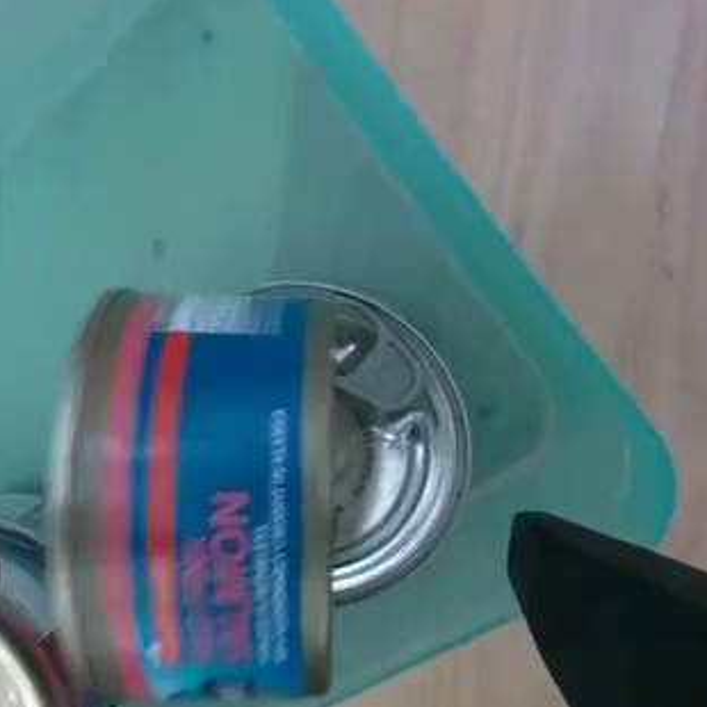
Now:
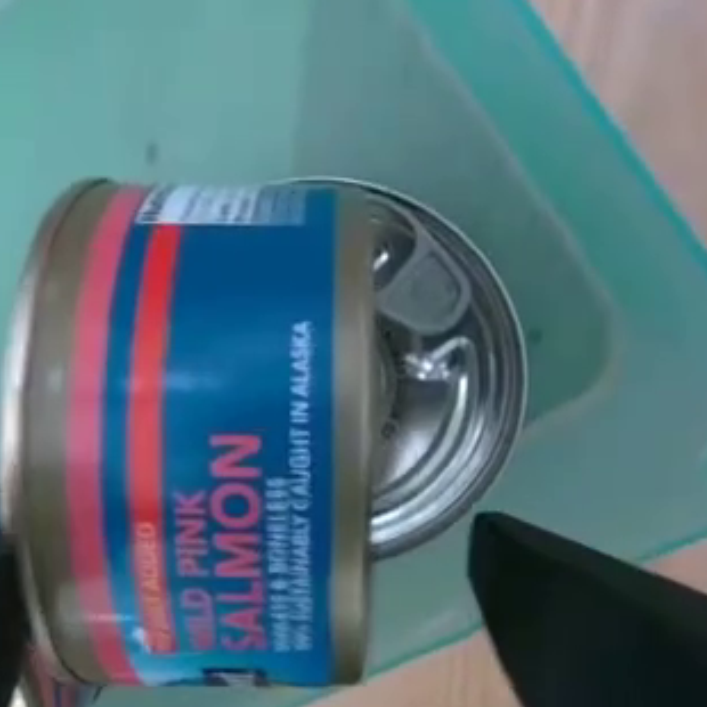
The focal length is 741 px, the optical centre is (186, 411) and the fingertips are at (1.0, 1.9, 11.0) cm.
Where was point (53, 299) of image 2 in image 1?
[93, 386]
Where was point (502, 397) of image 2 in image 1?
[452, 462]
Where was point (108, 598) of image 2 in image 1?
[131, 620]
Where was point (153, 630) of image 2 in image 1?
[165, 645]
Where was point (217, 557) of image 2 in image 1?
[216, 587]
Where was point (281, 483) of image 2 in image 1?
[266, 529]
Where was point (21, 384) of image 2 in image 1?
[73, 453]
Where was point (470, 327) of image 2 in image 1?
[424, 403]
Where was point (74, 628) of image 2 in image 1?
[102, 643]
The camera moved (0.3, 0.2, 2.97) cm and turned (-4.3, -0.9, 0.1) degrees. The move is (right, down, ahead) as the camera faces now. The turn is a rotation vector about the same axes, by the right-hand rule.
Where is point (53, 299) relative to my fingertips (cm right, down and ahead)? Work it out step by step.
Same point in image 1: (93, 386)
Lens distortion: small
Corrected for the turn = (93, 386) rotated by (4.3, 0.9, -0.1) degrees = (104, 330)
Parallax in x = 104 - 53 = 51 px
Pixels from centre = 104 - 186 = -82 px
Depth = (focal length * move right - pixels from centre * move ahead) / parallax = (741 * 0.3 - (-82) * 2.97) / 51 = (222.3 - (-243.54)) / 51 = 465.84 / 51 = 9.1 cm
Right of the camera = (x - centre x) * depth / focal length = (53 - 186) * 9.1 / 741 = -1.6 cm
Down from the camera = (y - centre y) * depth / focal length = (299 - 411) * 9.1 / 741 = -1.4 cm
From the fingertips = (right, down, depth) - fingertips = (-1.6, -1.4, 9.1) - (1.0, 1.9, 11.0) = (-2.6, -3.3, -1.9) cm
Between the fingers? no
